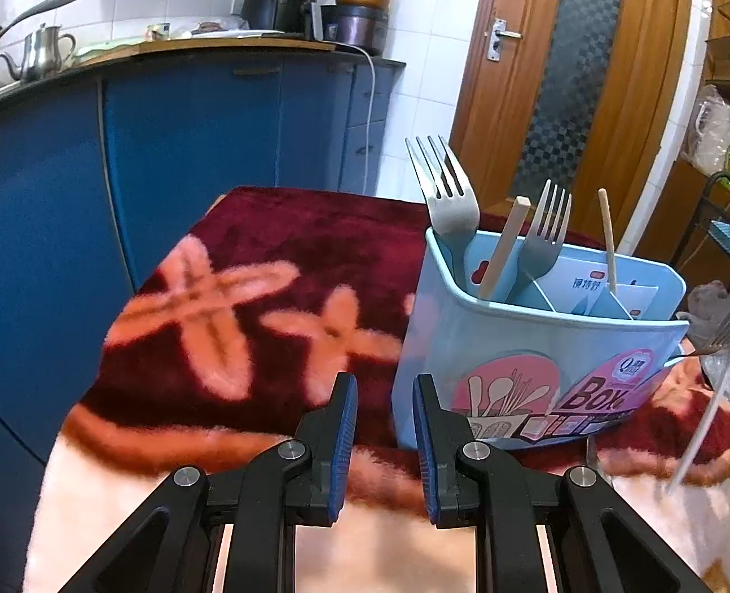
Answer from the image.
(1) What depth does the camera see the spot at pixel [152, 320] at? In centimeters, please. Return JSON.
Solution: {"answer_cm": 21.7}
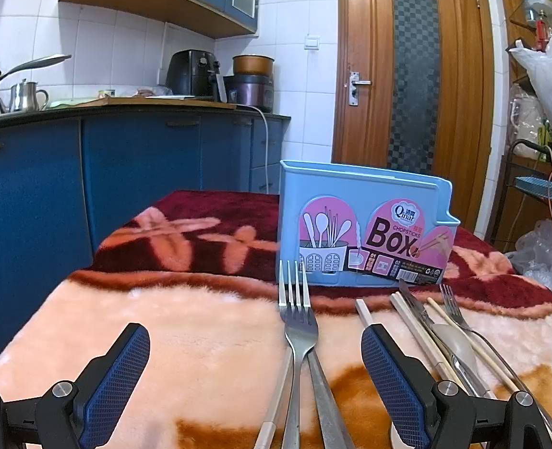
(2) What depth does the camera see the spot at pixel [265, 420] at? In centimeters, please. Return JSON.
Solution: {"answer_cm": 12.7}
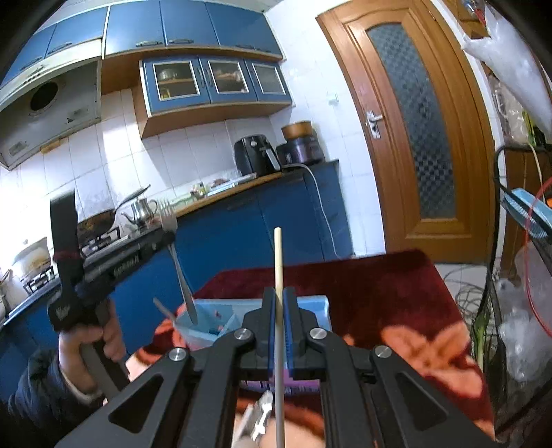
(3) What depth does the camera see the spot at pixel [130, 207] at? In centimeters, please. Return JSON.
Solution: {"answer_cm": 97.6}
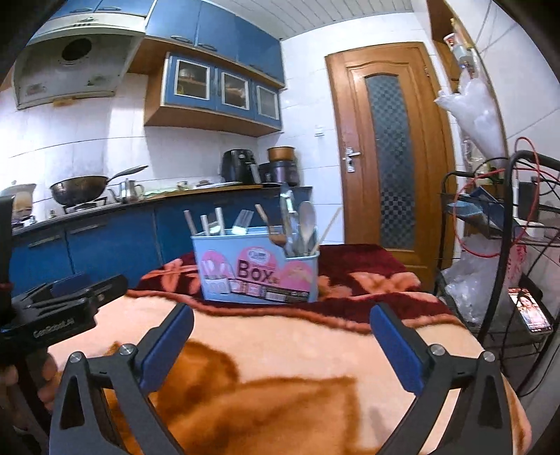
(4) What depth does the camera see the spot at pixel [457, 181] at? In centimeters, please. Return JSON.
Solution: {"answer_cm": 100.4}
